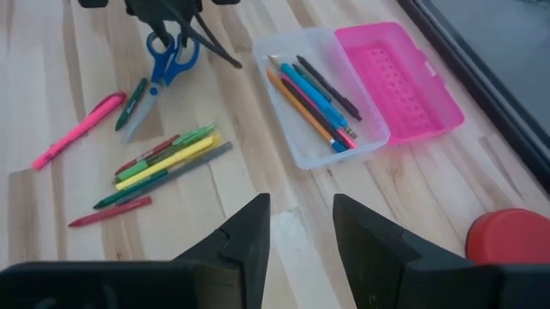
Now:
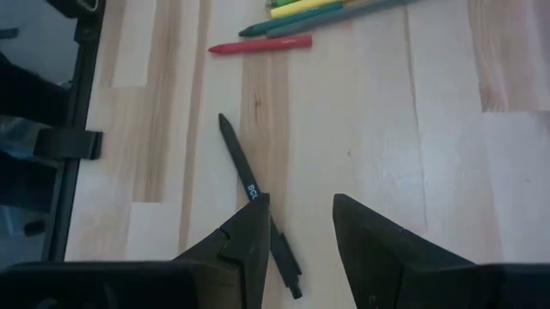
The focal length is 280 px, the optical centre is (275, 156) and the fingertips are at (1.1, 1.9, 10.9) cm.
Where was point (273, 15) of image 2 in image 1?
[119, 189]
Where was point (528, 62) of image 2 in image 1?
[281, 180]
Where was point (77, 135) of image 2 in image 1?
out of view
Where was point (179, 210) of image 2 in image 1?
out of view
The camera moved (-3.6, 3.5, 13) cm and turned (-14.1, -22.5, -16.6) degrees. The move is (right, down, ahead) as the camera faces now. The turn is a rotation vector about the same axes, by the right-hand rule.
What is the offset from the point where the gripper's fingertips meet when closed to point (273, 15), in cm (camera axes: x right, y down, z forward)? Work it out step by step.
Match in image 1: (119, 189)
Lens distortion: small
With the camera's turn undone = (119, 189) rotated by (14.1, 22.5, 16.6) degrees = (247, 94)
Shift in y = 94 - 15 = 79 px
Pixels from centre = 94 - 156 = -62 px
Depth = (focal length * move down - pixels from centre * move ahead) / shift = (280 * 3.5 - (-62) * 13) / 79 = (980 - (-806)) / 79 = 1786 / 79 = 22.6 cm
Right of the camera = (x - centre x) * depth / focal length = (273 - 275) * 22.6 / 280 = -0.2 cm
Down from the camera = (y - centre y) * depth / focal length = (15 - 156) * 22.6 / 280 = -11.4 cm
From the fingertips = (right, down, depth) - fingertips = (-0.2, -11.4, 22.6) - (1.1, 1.9, 10.9) = (-1.3, -13.3, 11.7) cm
If I closed now, would that point be between the fingertips? no
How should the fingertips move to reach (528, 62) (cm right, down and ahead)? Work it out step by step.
Match in image 1: (281, 180)
Lens distortion: small
With the camera's turn undone = (281, 180) rotated by (14.1, 22.5, 16.6) degrees = (400, 128)
Shift in x = 400 - 528 = -128 px
Pixels from centre = 400 - 275 = 125 px
Depth = (focal length * move right - pixels from centre * move ahead) / shift = (280 * (-3.6) - 125 * 13) / (-128) = (-1008 - 1625) / (-128) = -2633 / (-128) = 20.6 cm
Right of the camera ~ 18.9 cm
Down from the camera ~ -7.0 cm
From the fingertips = (right, down, depth) - fingertips = (18.9, -7.0, 20.6) - (1.1, 1.9, 10.9) = (17.8, -8.9, 9.7) cm
If I closed now, would that point be between the fingertips? no
